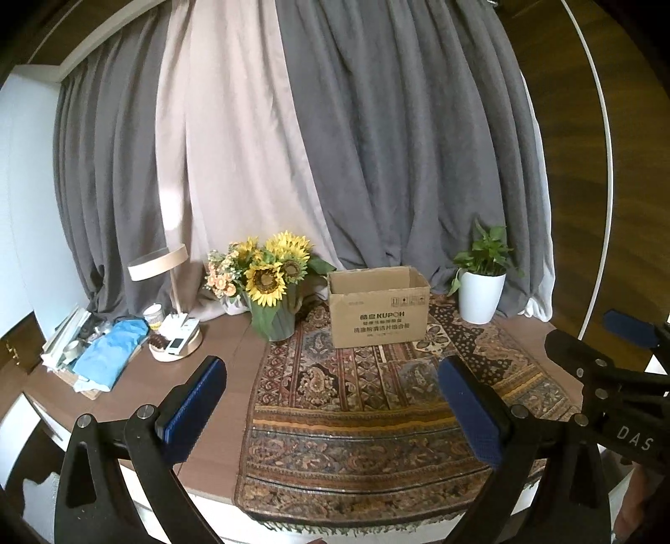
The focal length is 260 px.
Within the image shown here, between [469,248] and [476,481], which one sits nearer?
[476,481]

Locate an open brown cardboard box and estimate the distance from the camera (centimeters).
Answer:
[379,310], 56.7 centimeters

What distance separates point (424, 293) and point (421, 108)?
0.465 metres

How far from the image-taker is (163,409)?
6.5 cm

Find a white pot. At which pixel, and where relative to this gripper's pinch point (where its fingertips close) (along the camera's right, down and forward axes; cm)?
(480, 293), offset (39.1, -1.0, 46.4)

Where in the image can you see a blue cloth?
(111, 356)

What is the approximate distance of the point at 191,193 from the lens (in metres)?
0.640

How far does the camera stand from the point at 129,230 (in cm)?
63.1

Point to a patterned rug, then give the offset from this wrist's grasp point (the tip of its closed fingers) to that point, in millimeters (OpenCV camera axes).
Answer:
(369, 419), offset (67, 207, 283)

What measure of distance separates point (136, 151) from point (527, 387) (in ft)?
4.020

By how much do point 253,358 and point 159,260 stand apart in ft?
1.097

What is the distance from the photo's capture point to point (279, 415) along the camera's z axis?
0.435m

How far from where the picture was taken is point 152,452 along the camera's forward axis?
0.156 feet

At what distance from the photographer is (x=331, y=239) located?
2.612ft

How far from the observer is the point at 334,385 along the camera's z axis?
19.81 inches

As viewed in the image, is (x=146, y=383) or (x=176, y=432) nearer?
(x=176, y=432)

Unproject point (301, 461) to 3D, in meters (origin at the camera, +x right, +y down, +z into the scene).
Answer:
(-0.048, 0.284, 0.339)

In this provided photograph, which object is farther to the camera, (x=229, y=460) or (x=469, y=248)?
(x=469, y=248)

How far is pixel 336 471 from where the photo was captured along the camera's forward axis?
12.61 inches

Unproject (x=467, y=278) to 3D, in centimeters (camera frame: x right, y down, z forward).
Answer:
(35.4, -1.5, 60.6)

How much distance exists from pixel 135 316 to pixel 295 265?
694 millimetres
